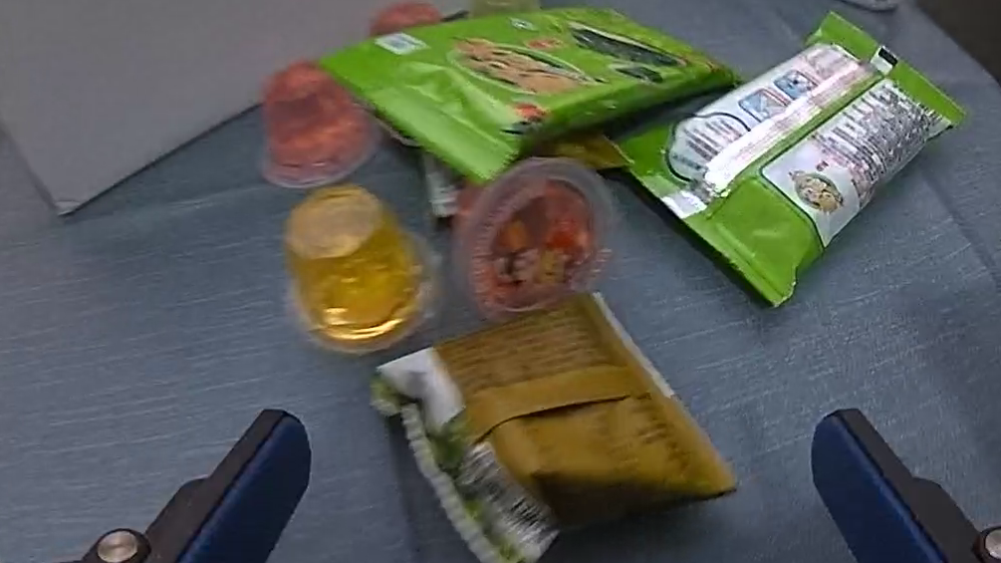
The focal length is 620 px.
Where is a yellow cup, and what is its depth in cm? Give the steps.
Position in the image: (357, 273)
Edge pixels: (312, 195), (391, 341)
Size in the image = sqrt((391 - 312)^2 + (341 - 195)^2) = 166 px
Real size: about 4.5 cm
Distance = focal length * real size / size in the image = 620 * 4.5 / 166 = 16.8 cm
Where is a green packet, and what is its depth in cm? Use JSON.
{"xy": [788, 156], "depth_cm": 19.6}
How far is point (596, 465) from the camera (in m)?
0.122
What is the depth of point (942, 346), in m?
0.169
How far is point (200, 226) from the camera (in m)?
0.187
